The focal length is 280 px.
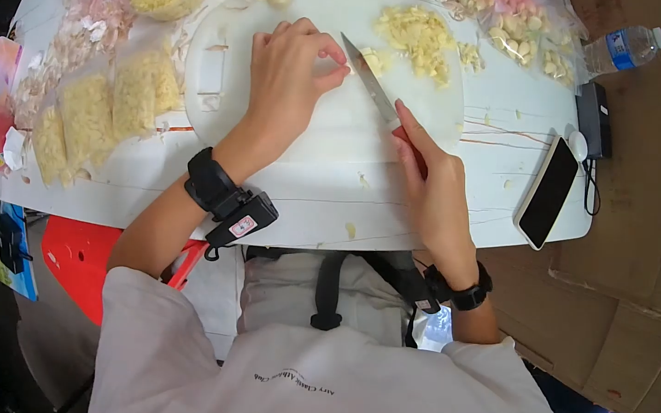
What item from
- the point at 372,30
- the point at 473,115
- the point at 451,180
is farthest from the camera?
the point at 473,115

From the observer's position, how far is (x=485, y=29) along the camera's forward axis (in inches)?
11.22

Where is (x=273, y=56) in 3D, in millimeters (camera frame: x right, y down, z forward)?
(-47, -124, 208)

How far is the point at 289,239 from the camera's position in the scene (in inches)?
11.75

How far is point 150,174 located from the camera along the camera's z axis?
0.879 ft

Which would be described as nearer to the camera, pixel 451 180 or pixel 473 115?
pixel 451 180

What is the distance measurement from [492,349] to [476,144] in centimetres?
25.4

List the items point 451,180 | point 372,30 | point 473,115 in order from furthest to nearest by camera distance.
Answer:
point 473,115
point 372,30
point 451,180

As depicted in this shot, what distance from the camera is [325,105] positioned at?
0.28 m

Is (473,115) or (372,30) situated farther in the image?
(473,115)

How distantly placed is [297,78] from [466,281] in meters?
0.24

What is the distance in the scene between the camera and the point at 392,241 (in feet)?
1.02

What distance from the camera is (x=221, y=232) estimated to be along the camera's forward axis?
249 millimetres

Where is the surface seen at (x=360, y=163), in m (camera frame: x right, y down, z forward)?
(0.031, -0.045, 0.291)

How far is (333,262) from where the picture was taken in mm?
378

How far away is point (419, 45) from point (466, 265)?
9.49 inches

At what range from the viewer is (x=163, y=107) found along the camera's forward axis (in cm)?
24.7

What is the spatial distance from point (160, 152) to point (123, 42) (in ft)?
0.53

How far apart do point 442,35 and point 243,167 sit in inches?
10.88

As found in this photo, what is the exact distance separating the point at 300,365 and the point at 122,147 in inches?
11.95

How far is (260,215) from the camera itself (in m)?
0.25

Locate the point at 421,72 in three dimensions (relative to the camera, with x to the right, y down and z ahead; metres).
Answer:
(0.104, -0.149, 0.281)
